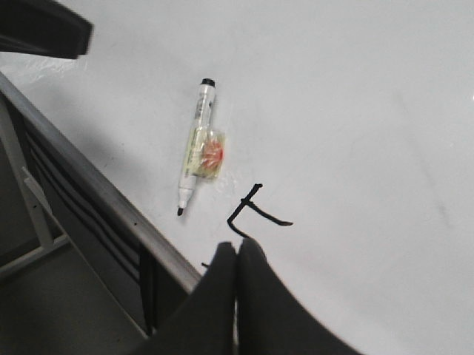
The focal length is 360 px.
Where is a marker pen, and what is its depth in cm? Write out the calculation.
Location: (198, 134)
Endpoints: (181, 213), (210, 79)
Size in pixels = √((210 − 181)² + (213 − 79)²) = 137 px
True size ≈ 12.8 cm
Distance = focal length × true size ÷ size in pixels = 360 × 12.8 ÷ 137 = 33.6 cm
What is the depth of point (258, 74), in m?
0.344
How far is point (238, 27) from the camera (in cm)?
36.5
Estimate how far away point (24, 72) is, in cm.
51.2
